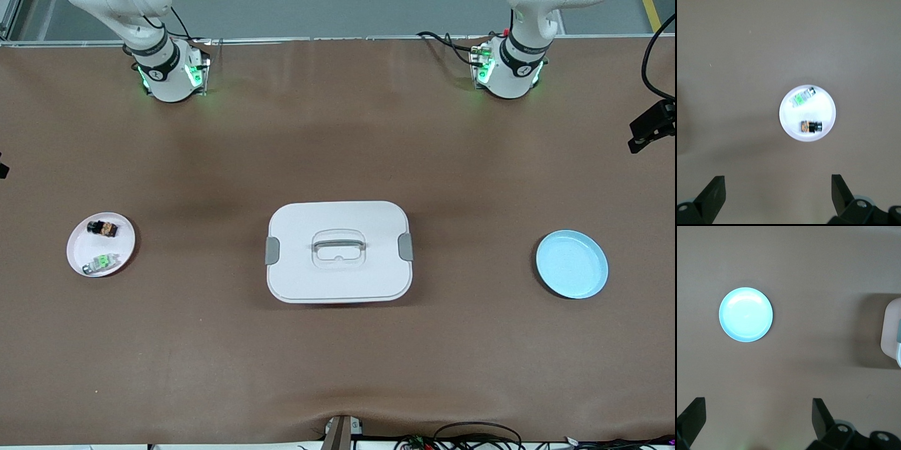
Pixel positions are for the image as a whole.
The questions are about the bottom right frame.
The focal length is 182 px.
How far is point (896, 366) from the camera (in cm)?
63.1
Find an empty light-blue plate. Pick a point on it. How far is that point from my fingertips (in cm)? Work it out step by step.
Where the fingertips would meet: at (758, 408), depth: about 16.4 cm
Empty light-blue plate: at (746, 314), depth: about 62.7 cm
Forward = object depth - fingertip depth = 62.7 - 16.4 = 46.3 cm
Right of the fingertips: about -7.1 cm
Down from the fingertips: about -14.7 cm
Straight-line distance = sqrt(forward^2 + right^2 + down^2) = sqrt(46.3^2 + (-7.1)^2 + (-14.7)^2) = 49.1 cm
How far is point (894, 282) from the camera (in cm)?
58.9
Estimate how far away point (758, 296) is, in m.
0.610
